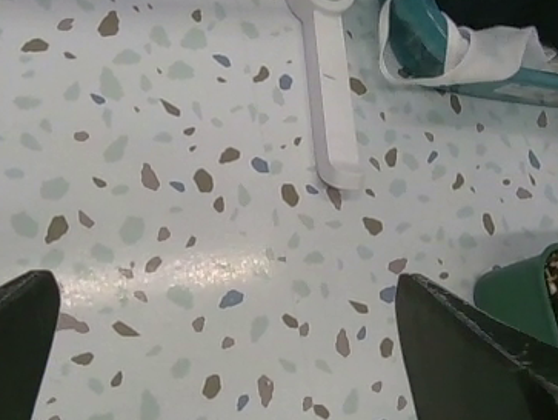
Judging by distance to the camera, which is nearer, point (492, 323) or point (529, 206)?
point (492, 323)

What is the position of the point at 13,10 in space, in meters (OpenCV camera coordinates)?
(-0.191, -0.143, 0.416)

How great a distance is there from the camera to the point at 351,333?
465 mm

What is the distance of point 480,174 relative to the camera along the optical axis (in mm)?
572

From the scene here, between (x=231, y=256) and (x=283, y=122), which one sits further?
(x=283, y=122)

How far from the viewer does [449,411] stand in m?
0.113

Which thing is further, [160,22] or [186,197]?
[160,22]

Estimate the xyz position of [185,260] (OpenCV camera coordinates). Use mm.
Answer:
(-66, 35, 423)

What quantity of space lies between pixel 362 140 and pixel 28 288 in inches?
16.53

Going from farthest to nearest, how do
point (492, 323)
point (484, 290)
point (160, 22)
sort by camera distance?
1. point (484, 290)
2. point (160, 22)
3. point (492, 323)

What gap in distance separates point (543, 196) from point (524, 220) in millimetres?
42

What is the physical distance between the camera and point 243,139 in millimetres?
470

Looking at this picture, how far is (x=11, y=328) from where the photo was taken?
11.8 centimetres

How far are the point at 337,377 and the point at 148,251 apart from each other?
0.168 meters

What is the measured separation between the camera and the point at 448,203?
545 millimetres

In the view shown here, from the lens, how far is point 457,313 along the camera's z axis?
115 millimetres

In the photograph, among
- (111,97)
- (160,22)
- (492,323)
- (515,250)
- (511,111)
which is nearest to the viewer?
(492,323)

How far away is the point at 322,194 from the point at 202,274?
0.124 m

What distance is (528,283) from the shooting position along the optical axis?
46.3 cm

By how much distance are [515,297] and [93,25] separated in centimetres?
38.7

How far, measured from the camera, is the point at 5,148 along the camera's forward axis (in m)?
0.389

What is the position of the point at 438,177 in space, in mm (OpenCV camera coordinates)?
(145, -30, 548)

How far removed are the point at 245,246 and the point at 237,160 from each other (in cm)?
6.8
